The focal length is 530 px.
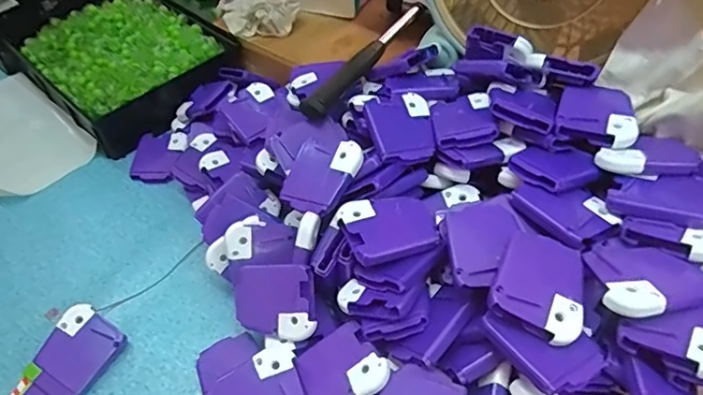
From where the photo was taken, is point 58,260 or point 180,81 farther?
point 180,81

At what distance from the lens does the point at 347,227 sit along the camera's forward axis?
0.362 m

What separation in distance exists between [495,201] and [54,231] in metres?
0.407

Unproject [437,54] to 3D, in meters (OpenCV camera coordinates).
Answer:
(0.077, -0.129, 0.487)

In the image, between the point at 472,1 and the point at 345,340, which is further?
the point at 472,1

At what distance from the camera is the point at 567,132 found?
0.390 metres

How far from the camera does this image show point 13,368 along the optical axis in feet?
1.277

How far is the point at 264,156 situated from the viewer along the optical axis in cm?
44.5

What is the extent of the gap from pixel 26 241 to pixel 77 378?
183mm

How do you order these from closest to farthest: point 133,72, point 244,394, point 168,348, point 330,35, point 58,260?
point 244,394 < point 168,348 < point 58,260 < point 133,72 < point 330,35

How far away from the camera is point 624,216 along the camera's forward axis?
35.6 cm

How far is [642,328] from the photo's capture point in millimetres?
303

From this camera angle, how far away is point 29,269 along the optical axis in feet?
1.507

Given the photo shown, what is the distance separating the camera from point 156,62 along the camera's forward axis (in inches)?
22.35

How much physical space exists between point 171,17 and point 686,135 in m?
0.550

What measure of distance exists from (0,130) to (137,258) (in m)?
0.298

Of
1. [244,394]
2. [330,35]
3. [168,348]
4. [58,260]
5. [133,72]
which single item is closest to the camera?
[244,394]

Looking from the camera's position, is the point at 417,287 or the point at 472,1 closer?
the point at 417,287

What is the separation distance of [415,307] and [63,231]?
352 mm

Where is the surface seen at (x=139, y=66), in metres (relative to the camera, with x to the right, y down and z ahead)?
(-0.231, -0.141, 0.555)

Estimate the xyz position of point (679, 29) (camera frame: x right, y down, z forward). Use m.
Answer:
(0.223, -0.115, 0.380)

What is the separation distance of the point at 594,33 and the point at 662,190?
0.217 metres

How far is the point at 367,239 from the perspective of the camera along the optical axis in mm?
353
